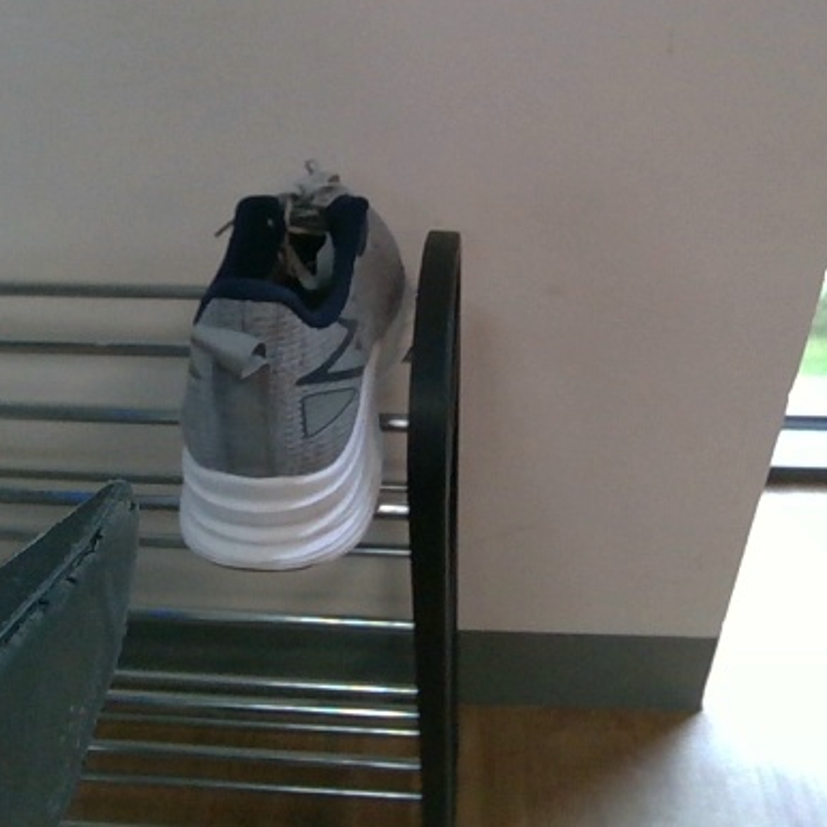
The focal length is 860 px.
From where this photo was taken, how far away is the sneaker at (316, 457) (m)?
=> ~0.341 meters.
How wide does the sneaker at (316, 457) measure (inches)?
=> ~3.1 inches.
